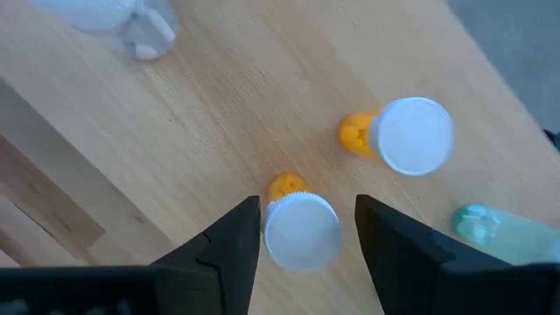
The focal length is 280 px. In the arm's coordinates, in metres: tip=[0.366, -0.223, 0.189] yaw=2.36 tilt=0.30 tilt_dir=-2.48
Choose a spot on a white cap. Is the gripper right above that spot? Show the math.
White cap: at (302, 229)
Going straight down, the gripper lands at: (311, 206)
Error right in the picture ≈ -0.006 m
Error up in the picture ≈ -0.004 m
Picture right, in the arm's axes = (cos(yaw), sin(yaw)) = (cos(2.36), sin(2.36)) = (-0.710, 0.704)
Picture up, in the arm's axes = (-sin(yaw), cos(yaw)) = (-0.704, -0.710)
Move = error right × picture right + error up × picture up = -0.006 × (-0.710, 0.704) + (-0.004) × (-0.704, -0.710) = (0.007, -0.001) m
New position = tip + move = (0.366, -0.223) + (0.007, -0.001) = (0.373, -0.224) m
Length of the move = √(0.007² + (-0.001)²) = 0.007 m
Lined up (within 0.02 m)? 0.007 < 0.02, so yes
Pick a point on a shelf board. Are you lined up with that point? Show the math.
Shelf board: at (219, 114)
Going straight down, the gripper lands at: (311, 206)
Error right in the picture ≈ -0.043 m
Error up in the picture ≈ 0.039 m
Picture right, in the arm's axes = (cos(yaw), sin(yaw)) = (cos(2.36), sin(2.36)) = (-0.710, 0.704)
Picture up, in the arm's axes = (-sin(yaw), cos(yaw)) = (-0.704, -0.710)
Move = error right × picture right + error up × picture up = -0.043 × (-0.710, 0.704) + 0.039 × (-0.704, -0.710) = (0.003, -0.058) m
New position = tip + move = (0.366, -0.223) + (0.003, -0.058) = (0.369, -0.281) m
Length of the move = √(0.003² + (-0.058)²) = 0.058 m
Lined up (within 0.02 m)? 0.058 ≥ 0.02, so no
